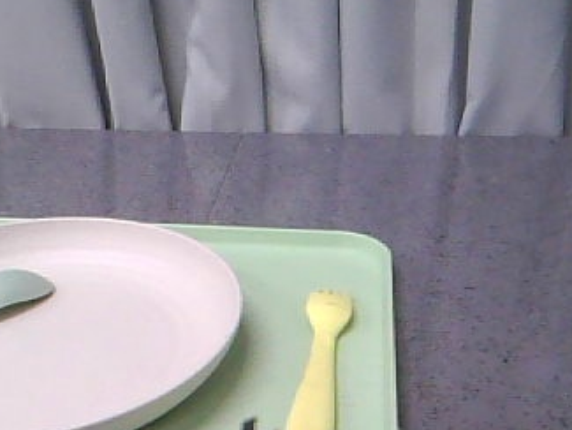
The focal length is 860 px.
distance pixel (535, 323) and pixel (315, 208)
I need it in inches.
Around 7.9 inches.
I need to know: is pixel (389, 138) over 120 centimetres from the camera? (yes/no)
No
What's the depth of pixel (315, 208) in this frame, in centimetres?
About 64.3 centimetres from the camera.
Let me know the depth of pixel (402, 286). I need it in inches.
Depth: 21.0 inches.
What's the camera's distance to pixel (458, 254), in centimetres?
About 57.3 centimetres from the camera.
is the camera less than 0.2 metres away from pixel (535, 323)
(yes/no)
No
